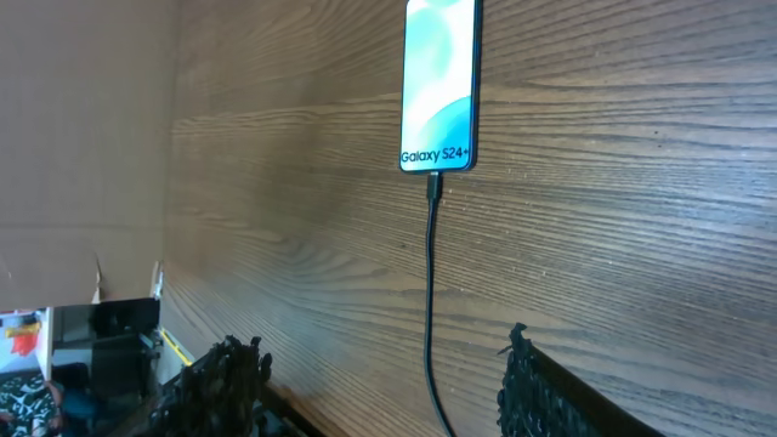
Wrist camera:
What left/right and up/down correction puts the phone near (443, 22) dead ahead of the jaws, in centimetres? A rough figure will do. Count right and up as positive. [+5, +8]
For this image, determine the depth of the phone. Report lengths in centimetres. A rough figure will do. 33
